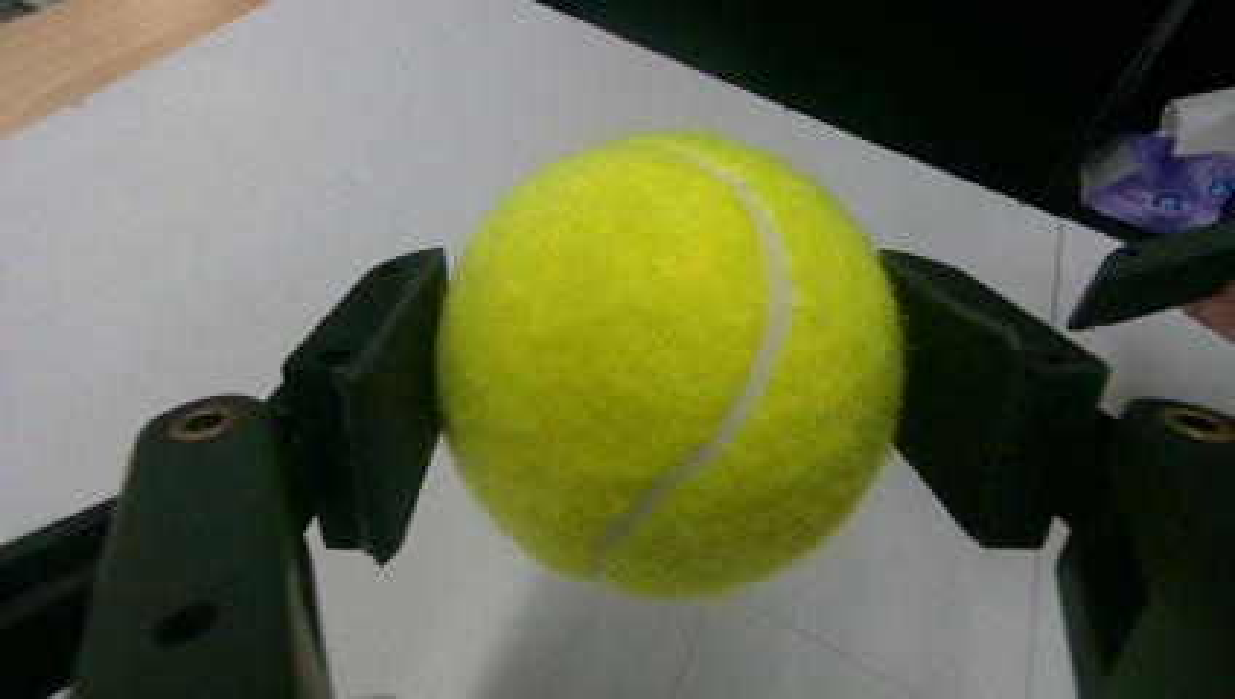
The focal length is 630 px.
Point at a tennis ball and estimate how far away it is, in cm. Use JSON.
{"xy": [671, 330], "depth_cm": 7.5}
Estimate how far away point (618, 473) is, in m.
0.078
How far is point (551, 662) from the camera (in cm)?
16.4
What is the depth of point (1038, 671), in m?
0.183
